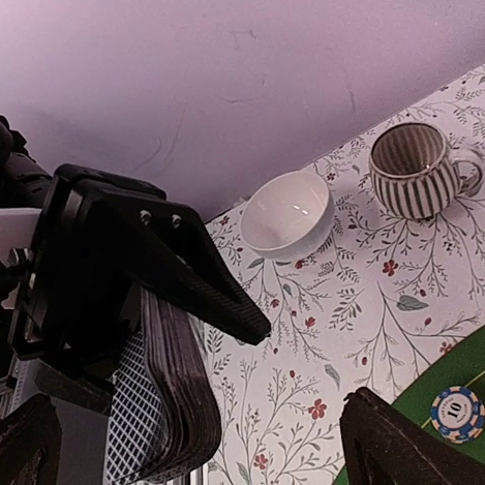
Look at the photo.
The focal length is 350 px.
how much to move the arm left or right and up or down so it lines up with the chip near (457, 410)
19.7cm right, 11.5cm down
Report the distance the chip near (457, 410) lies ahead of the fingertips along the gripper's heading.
5.6cm
